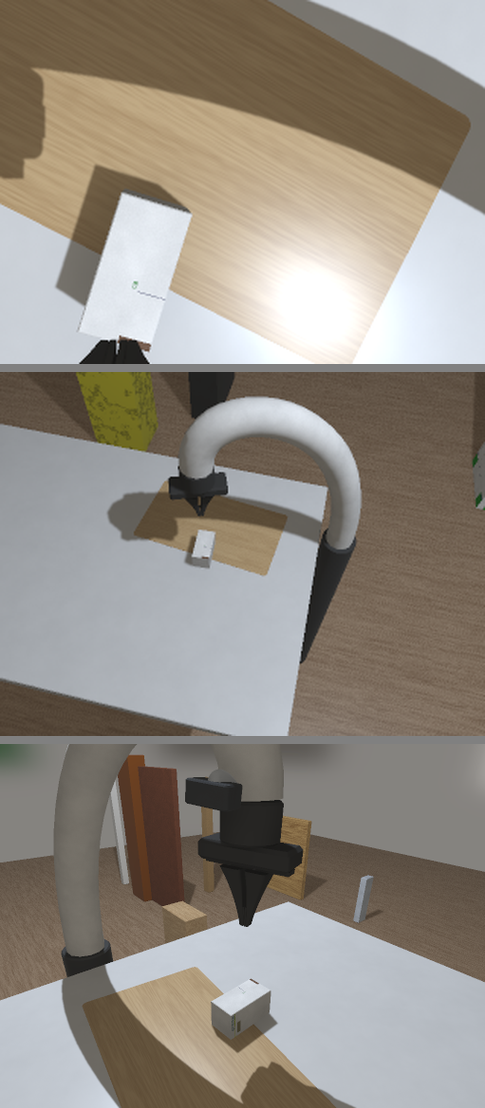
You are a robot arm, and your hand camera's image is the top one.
**Could you estimate how far the box at pixel (135, 269) is from the camera (centimeters)?**
about 26.6 cm

**what is distance of the surface at (406, 56) to the camera
Give it in centimeters.**
about 34.5 cm

**Along the viewing direction, how far away is the surface at (107, 120) (centimeters)?**
about 30.3 cm

**Not the pixel distance, the real one: how far is the surface at (107, 120) from the surface at (139, 137) (centimeters)?**
about 2.4 cm

